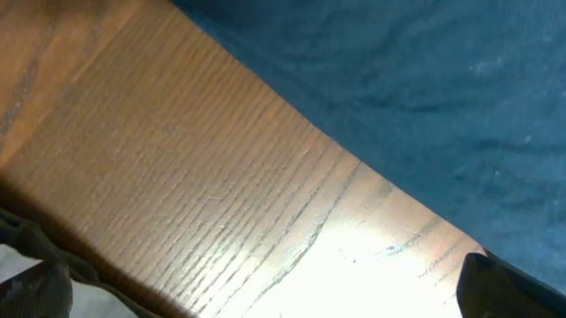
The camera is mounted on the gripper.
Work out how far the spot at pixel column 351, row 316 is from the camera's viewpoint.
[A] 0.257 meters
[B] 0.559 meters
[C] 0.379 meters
[A] 0.257 meters
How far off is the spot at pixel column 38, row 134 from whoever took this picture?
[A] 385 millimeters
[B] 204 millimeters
[B] 204 millimeters
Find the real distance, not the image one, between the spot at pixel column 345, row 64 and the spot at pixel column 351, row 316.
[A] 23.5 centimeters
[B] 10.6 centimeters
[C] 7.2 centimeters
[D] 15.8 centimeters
[D] 15.8 centimeters
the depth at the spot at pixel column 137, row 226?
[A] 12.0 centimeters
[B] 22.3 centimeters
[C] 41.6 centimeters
[B] 22.3 centimeters
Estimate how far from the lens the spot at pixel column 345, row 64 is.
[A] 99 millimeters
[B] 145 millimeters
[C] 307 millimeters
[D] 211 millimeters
[D] 211 millimeters
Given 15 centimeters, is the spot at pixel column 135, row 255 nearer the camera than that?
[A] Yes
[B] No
[B] No
